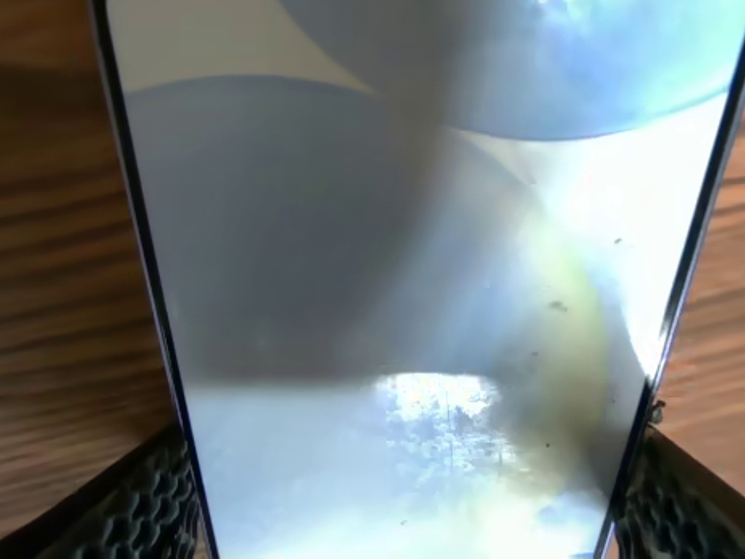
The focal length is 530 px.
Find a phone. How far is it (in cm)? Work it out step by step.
Position in the image: (419, 268)
Edges: (146, 268), (694, 268)
Apparent size = 694 − 146 = 548 px
Physical size ≈ 7.6 cm
Distance from the camera = focal length × physical size / apparent size = 530 × 7.6 / 548 = 7.4 cm
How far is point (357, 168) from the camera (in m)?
0.07
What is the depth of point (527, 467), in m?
0.09
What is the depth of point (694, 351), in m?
0.11
